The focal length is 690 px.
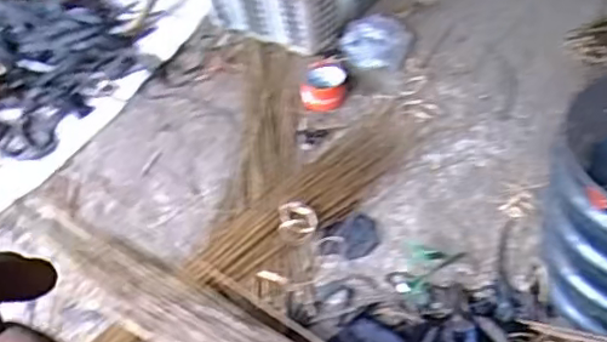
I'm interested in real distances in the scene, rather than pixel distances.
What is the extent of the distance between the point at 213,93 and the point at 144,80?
0.156m

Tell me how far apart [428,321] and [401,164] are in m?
0.311

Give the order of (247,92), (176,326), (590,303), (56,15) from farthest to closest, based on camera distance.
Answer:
(56,15), (247,92), (176,326), (590,303)

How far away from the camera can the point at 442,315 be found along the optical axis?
3.006ft

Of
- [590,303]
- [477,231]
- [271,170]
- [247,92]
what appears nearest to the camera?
[590,303]

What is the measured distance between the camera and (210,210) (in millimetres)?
1133

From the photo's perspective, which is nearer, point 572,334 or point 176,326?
point 572,334

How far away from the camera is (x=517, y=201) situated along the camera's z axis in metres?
1.039

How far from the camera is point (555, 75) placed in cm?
121.6

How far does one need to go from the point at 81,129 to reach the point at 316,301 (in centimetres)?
62.3

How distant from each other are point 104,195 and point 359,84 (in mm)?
502

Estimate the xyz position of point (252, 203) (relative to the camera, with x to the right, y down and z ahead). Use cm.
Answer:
(-8.3, 5.3, 112.6)

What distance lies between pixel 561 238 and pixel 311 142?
512mm

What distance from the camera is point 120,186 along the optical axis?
3.947ft

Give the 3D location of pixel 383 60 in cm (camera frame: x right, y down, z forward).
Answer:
(15.2, -21.1, 130.2)

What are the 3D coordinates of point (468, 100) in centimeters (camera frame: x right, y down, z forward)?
(29.5, -12.7, 121.9)

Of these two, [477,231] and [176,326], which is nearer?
[176,326]

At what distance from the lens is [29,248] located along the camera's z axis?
1.126 m

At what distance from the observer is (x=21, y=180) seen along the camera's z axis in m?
1.242

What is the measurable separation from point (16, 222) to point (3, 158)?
0.181 metres

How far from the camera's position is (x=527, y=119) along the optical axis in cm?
115.4

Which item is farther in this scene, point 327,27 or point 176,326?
point 327,27

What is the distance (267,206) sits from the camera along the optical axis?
111.5 cm
